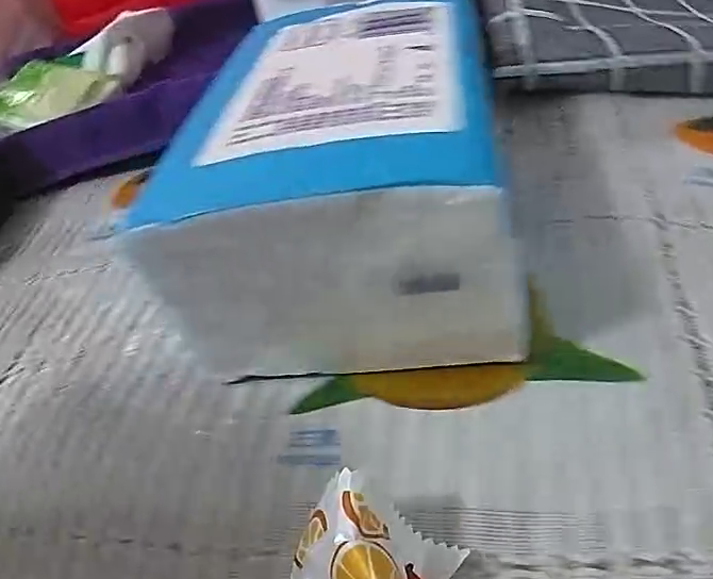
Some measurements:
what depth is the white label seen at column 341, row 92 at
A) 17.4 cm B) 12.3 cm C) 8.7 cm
A
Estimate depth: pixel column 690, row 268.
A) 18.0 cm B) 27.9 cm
A
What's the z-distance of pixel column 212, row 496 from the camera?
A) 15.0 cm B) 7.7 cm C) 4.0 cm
A
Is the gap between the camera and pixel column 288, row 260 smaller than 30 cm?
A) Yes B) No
A
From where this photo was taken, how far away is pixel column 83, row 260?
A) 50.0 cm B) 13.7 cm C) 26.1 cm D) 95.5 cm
C
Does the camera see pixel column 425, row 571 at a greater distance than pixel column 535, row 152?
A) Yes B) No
B
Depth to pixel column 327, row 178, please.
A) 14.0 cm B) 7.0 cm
A
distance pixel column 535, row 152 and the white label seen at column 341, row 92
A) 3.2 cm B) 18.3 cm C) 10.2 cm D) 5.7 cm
C
